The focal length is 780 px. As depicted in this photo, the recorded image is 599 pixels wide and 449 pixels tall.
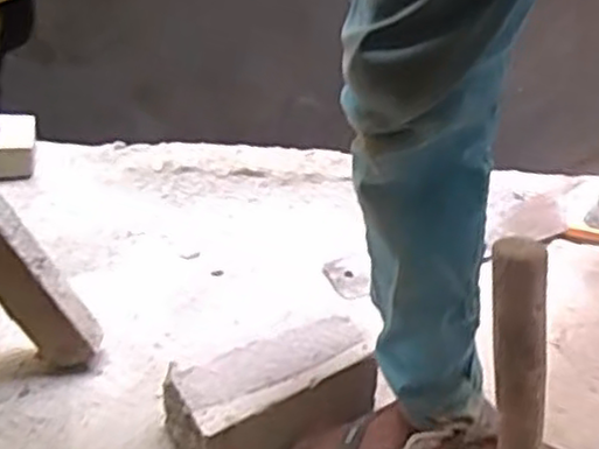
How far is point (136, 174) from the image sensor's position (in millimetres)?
1140

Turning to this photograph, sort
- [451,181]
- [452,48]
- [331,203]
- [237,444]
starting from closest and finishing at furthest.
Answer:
[452,48]
[451,181]
[237,444]
[331,203]

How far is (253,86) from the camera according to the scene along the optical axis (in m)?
2.355

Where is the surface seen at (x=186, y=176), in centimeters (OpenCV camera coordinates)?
(-16.4, -7.2, 114.6)

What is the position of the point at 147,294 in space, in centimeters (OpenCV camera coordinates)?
(-18.0, 8.0, 96.3)

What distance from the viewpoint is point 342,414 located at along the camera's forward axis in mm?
817

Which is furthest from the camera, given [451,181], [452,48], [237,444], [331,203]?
[331,203]

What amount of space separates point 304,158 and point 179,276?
0.955 feet

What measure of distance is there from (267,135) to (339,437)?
1616mm

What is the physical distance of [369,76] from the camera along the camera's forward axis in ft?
1.662

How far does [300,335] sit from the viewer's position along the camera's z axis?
81.1 centimetres

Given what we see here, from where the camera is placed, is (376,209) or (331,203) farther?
(331,203)

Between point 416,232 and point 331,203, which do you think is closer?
point 416,232

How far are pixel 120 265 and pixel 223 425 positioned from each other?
0.340 metres

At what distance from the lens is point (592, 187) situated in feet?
3.691

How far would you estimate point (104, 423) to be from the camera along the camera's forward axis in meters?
0.834

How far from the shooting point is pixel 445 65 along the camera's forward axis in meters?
0.507

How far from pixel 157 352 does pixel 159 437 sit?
109mm

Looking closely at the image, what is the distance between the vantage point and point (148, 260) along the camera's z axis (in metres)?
1.021

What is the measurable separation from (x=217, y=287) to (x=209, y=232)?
0.106 metres

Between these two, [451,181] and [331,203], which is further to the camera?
[331,203]

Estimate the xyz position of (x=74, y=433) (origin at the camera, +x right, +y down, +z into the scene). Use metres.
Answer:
(-0.222, 0.202, 0.822)

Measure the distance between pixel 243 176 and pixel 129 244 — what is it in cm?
20.3
